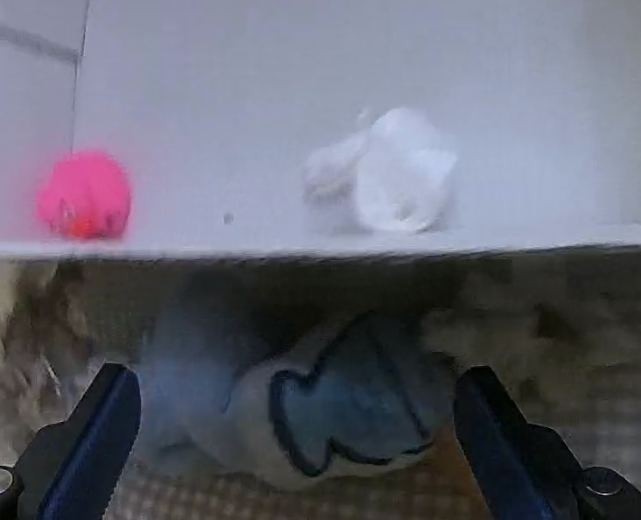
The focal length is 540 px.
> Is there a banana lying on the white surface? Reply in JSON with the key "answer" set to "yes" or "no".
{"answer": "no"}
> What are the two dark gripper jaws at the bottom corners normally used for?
They are used for grasping and holding objects.
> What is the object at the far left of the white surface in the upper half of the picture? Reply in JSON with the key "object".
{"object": "pink soft ball-like item with an orange-red patch"}
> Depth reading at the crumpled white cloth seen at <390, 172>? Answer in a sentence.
The crumpled white cloth seen at <390, 172> appears at a camera distance of 5.2 inches.
